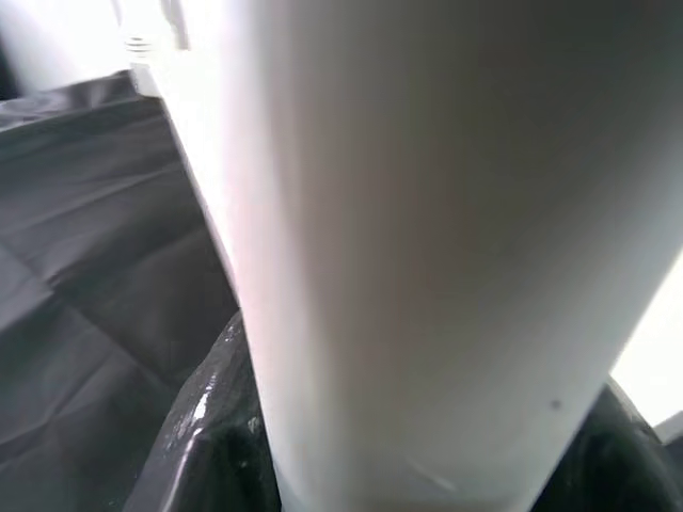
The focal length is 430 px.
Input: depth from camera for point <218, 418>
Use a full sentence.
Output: The z-distance from the camera to point <218, 418> is 5.9 centimeters.
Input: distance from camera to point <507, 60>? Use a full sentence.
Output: The camera is separated from point <507, 60> by 4.0 centimeters.
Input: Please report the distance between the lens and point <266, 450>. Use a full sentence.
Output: From the viewpoint of this photo, point <266, 450> is 6.1 centimeters away.
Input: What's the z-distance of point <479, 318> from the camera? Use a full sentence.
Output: Point <479, 318> is at a depth of 5.1 centimeters.
